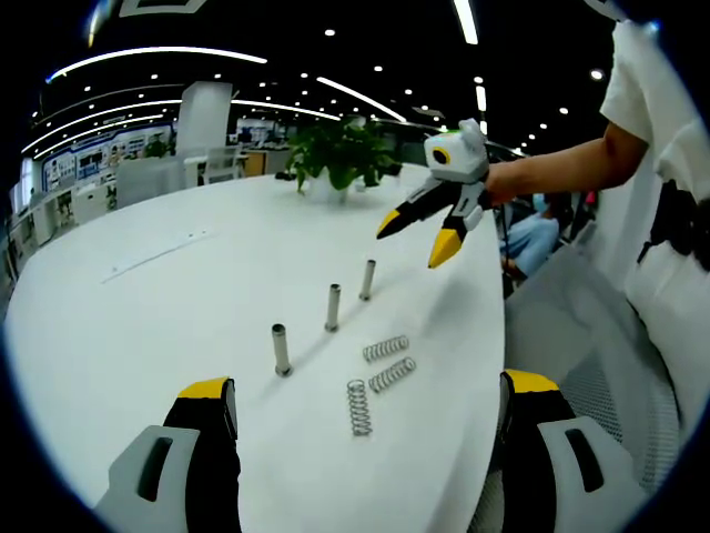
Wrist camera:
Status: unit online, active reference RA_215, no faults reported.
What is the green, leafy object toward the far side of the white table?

It is a potted plant.

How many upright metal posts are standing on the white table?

There are three upright metal posts.

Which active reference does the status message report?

The active reference is RA_215.

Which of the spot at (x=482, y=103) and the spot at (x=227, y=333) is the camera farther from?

The spot at (x=482, y=103).

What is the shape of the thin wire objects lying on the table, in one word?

Coiled

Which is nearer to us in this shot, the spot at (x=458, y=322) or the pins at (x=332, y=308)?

The pins at (x=332, y=308).

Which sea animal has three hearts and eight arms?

An octopus

